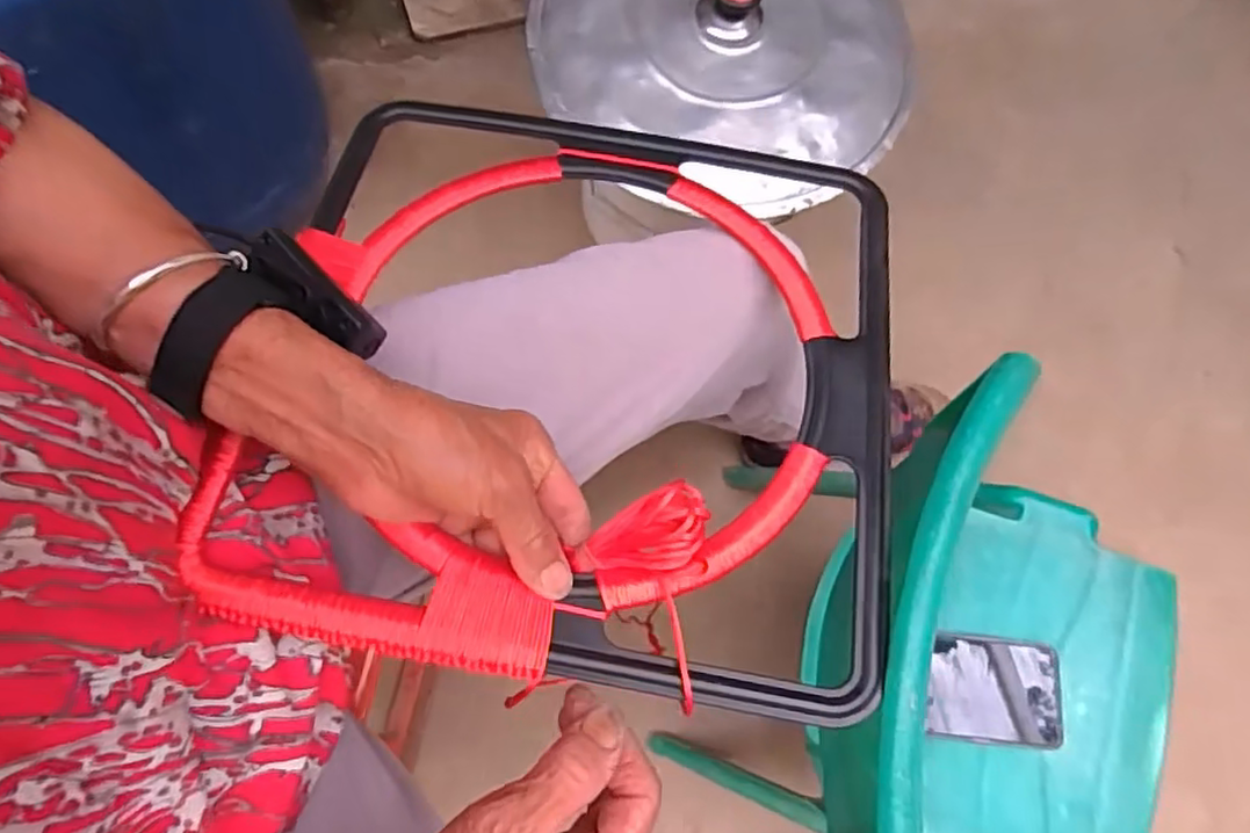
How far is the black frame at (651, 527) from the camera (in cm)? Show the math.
Endpoints: (207, 433), (890, 541)
Actual size ≈ 36.9 cm
Size in the image = √((890 - 207)² + (541 - 433)²) = 691 px
Focal length ≈ 740 px
Distance from the camera = focal length × actual size / size in the image = 740 × 36.9 / 691 = 39.5 cm
